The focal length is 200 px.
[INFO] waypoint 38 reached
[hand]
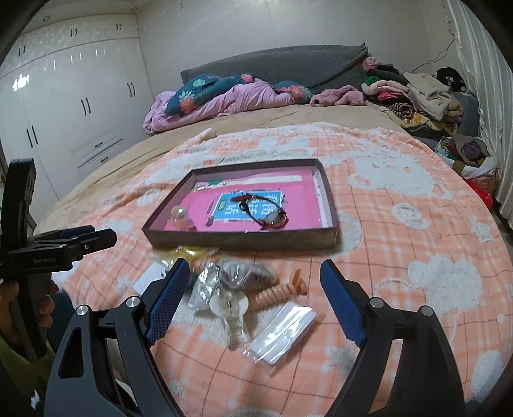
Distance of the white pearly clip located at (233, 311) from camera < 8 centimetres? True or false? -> false
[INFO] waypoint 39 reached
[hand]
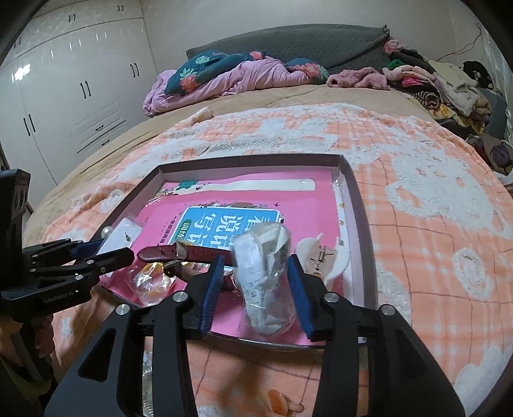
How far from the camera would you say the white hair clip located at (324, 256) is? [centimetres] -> approximately 13.0 centimetres
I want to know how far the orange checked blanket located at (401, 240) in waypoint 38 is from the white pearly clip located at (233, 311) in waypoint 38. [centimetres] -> approximately 24.3 centimetres
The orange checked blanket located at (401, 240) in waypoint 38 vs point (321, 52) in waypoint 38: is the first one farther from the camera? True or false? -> false
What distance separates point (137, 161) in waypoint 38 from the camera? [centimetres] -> approximately 86.8 centimetres
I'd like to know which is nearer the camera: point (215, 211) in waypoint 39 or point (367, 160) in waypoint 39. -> point (215, 211) in waypoint 39
